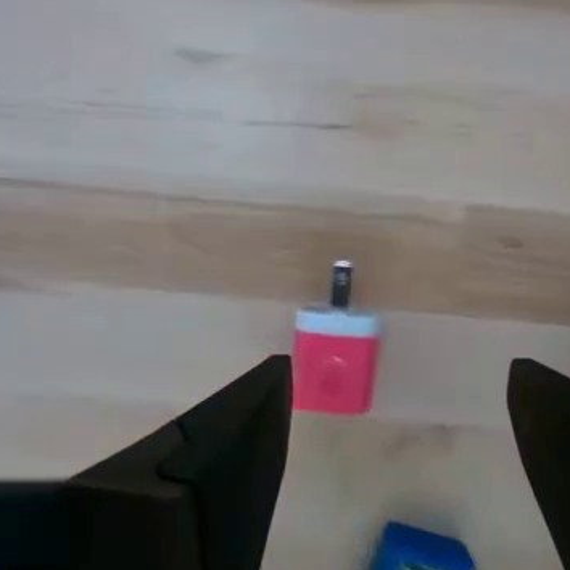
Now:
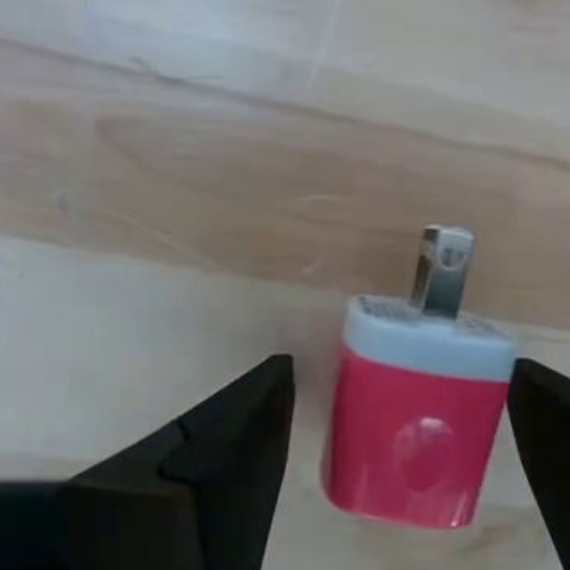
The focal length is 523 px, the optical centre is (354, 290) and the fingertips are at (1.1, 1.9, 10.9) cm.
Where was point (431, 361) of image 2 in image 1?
[333, 329]
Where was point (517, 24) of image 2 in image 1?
[382, 146]
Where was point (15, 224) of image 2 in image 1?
[136, 282]
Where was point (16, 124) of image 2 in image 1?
[131, 232]
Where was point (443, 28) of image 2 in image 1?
[341, 154]
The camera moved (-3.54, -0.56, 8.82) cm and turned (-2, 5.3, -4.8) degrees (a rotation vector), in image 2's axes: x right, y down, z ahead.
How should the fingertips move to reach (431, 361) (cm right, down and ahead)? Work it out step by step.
Match in image 1: (333, 329)
Lens distortion: small
Corrected for the turn = (333, 329) rotated by (2, -5.3, 4.8) degrees = (282, 307)
Parallax in x = 282 − 431 = -149 px
Pixels from centre = 282 − 354 = -72 px
Depth = (focal length × move right − pixels from centre × move ahead) ÷ parallax = (523 × (-3.54) − (-72) × 8.82) ÷ (-149) = (-1851.42 − (-635.04)) ÷ (-149) = -1216.38 ÷ (-149) = 8.2 cm
Right of the camera = (x − centre x) × depth ÷ focal length = (431 − 354) × 8.2 ÷ 523 = 1.2 cm
Down from the camera = (y − centre y) × depth ÷ focal length = (361 − 290) × 8.2 ÷ 523 = 1.1 cm
Offset = (right, down, depth) − fingertips = (1.2, 1.1, 8.2) − (1.1, 1.9, 10.9) = (0.1, -0.8, -2.7) cm
Is that point where the fingertips would close? maybe
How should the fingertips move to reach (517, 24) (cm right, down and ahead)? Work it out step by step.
Match in image 1: (382, 146)
Lens distortion: small
Corrected for the turn = (382, 146) rotated by (2, -5.3, 4.8) degrees = (347, 127)
Parallax in x = 347 − 517 = -170 px
Pixels from centre = 347 − 354 = -7 px
Depth = (focal length × move right − pixels from centre × move ahead) ÷ parallax = (523 × (-3.54) − (-7) × 8.82) ÷ (-170) = (-1851.42 − (-61.74)) ÷ (-170) = -1789.68 ÷ (-170) = 10.5 cm
Right of the camera = (x − centre x) × depth ÷ focal length = (517 − 354) × 10.5 ÷ 523 = 3.3 cm
Down from the camera = (y − centre y) × depth ÷ focal length = (24 − 290) × 10.5 ÷ 523 = -5.3 cm
Offset = (right, down, depth) − fingertips = (3.3, -5.3, 10.5) − (1.1, 1.9, 10.9) = (2.2, -7.2, -0.4) cm
Is that point where the fingertips would close? no
